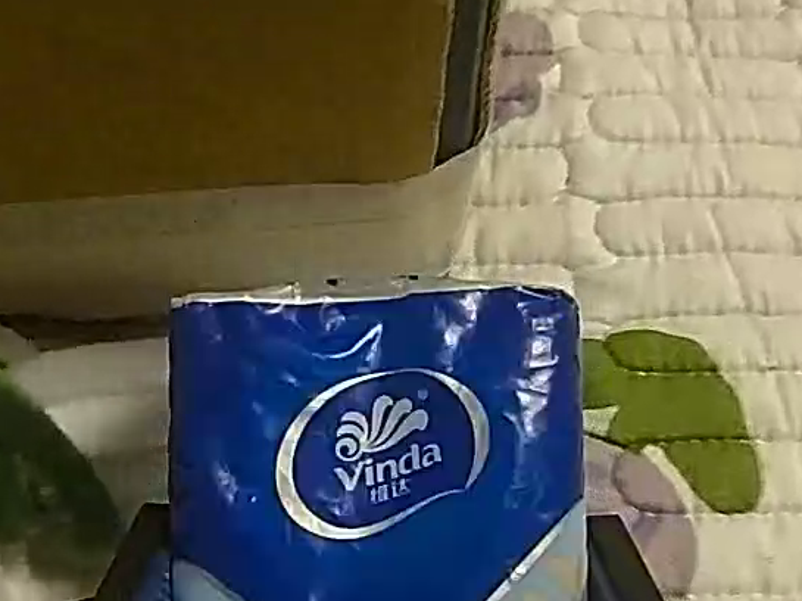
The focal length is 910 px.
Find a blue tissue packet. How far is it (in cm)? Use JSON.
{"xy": [378, 486], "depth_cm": 10.1}
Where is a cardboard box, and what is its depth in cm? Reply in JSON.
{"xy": [231, 61], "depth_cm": 10.1}
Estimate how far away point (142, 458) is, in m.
0.137
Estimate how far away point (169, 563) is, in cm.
10.1
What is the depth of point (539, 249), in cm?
18.5
